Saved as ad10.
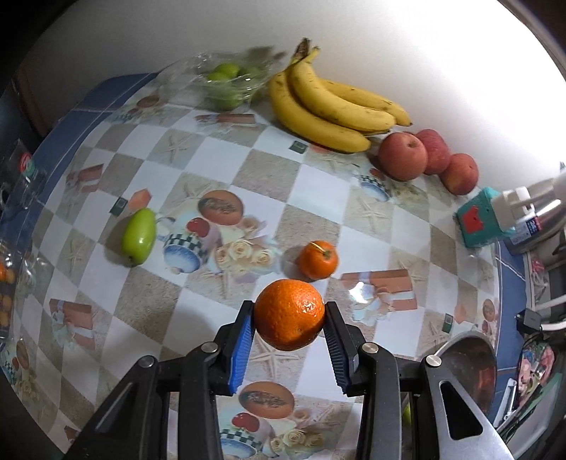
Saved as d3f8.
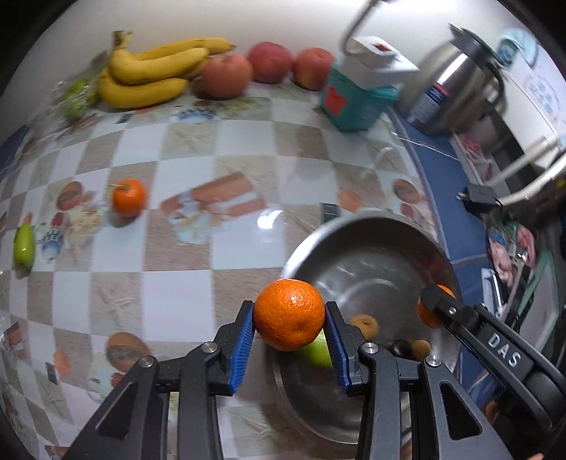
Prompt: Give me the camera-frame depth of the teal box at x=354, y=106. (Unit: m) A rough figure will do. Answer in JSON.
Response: {"estimate_m": 0.23}

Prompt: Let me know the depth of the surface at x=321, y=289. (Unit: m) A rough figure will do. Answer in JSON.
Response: {"estimate_m": 0.20}

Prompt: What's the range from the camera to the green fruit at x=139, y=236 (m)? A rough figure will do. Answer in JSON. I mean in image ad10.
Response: {"estimate_m": 0.17}

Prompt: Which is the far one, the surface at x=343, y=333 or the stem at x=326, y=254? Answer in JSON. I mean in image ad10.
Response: {"estimate": "stem at x=326, y=254"}

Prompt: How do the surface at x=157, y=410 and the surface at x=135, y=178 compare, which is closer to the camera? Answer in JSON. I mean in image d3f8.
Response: {"estimate": "surface at x=157, y=410"}

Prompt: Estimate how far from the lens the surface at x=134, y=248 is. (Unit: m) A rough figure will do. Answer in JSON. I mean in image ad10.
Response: {"estimate_m": 0.17}

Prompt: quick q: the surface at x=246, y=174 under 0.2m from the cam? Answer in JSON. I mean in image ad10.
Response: {"estimate": false}

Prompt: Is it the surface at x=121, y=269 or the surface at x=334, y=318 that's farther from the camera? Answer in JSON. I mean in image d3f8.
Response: {"estimate": "surface at x=121, y=269"}

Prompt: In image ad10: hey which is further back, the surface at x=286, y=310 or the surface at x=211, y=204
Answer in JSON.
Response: {"estimate": "surface at x=211, y=204"}

